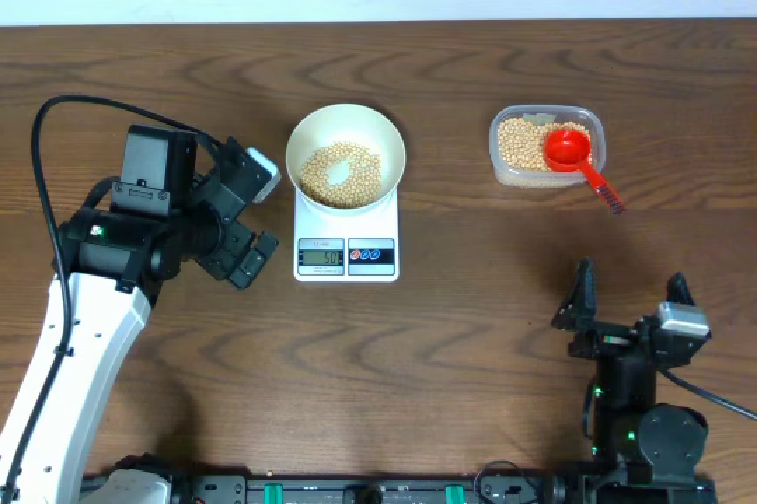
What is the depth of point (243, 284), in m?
0.668
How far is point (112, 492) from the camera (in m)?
0.616
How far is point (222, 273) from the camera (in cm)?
65.2
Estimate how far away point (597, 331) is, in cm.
63.5
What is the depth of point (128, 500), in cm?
60.5
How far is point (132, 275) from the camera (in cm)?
46.7
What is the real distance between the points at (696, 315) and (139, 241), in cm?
55.2
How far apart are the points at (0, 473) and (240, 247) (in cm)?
30.4
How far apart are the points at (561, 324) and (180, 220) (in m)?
0.405
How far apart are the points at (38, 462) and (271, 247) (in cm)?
31.5
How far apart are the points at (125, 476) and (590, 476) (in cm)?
46.8
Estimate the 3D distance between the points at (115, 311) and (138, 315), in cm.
2.6
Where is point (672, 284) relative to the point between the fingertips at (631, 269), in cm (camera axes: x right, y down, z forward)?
4.4, 1.7, 0.0
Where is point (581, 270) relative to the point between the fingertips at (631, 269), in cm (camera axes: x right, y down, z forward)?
-5.4, 0.2, 0.0
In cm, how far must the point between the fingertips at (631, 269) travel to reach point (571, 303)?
7.4
